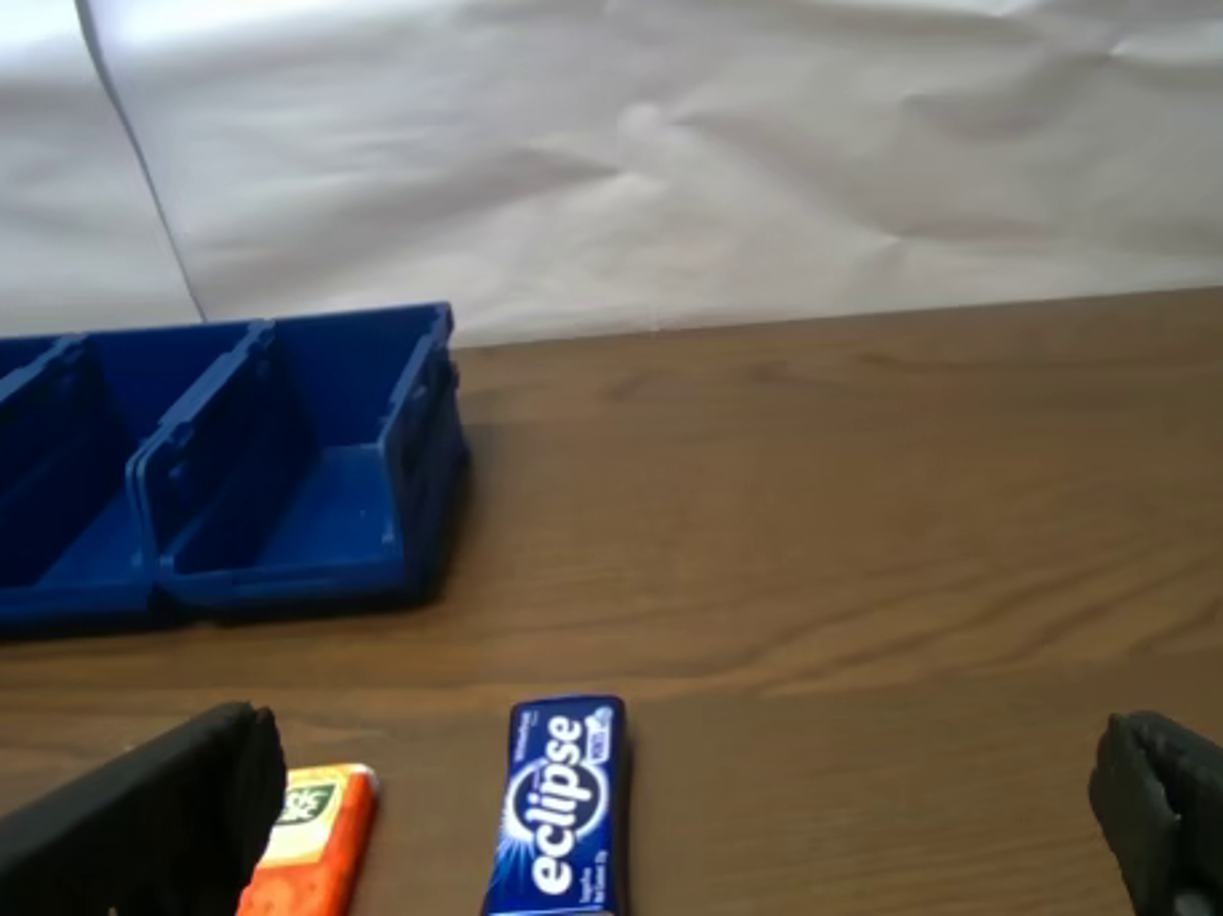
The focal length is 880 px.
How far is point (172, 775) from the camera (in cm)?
7.7
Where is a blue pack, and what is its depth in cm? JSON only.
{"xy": [570, 767], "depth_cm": 26.3}
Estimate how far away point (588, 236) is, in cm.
57.9
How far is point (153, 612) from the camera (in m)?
0.358
